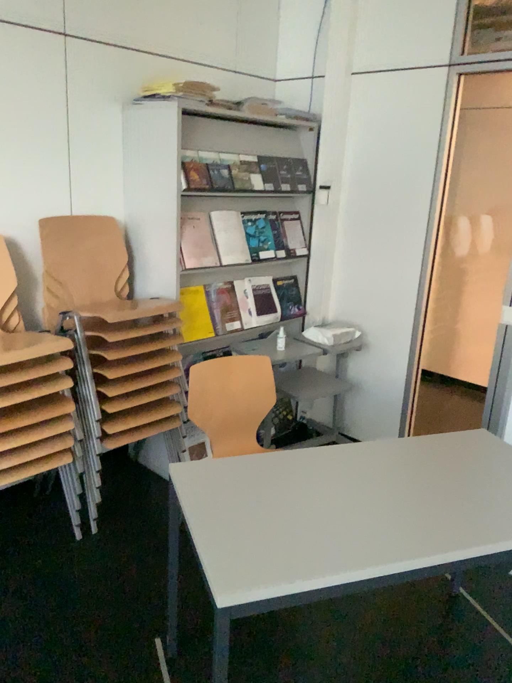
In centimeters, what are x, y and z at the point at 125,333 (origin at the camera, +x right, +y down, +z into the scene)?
(-55, 0, 242)

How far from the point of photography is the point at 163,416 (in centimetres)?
263

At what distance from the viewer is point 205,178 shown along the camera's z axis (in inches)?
108

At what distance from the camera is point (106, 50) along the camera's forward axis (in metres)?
2.64

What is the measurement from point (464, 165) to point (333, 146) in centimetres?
160

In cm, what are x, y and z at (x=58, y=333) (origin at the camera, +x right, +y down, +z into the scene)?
(-79, 0, 230)

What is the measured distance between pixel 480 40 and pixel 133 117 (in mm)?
1958

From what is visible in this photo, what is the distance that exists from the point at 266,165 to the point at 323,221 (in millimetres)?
507

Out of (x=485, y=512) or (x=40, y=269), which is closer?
(x=485, y=512)

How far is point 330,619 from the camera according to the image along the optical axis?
2.14 m

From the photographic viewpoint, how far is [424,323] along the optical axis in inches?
121

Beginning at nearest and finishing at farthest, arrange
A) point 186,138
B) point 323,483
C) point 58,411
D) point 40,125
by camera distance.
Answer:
point 323,483, point 58,411, point 40,125, point 186,138

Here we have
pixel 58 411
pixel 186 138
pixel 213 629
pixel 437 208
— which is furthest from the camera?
pixel 437 208

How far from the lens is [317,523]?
150 centimetres

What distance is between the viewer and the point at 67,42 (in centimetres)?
250

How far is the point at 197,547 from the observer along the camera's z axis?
1.39 metres

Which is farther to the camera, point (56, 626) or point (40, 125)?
point (40, 125)

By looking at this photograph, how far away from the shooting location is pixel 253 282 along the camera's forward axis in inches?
125

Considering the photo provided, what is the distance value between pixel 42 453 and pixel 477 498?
1.59 m

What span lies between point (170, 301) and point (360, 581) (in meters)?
1.74

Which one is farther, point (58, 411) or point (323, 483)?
point (58, 411)

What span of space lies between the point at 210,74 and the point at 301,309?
1424 millimetres

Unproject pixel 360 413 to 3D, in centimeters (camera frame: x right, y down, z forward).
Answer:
(63, 47, 338)
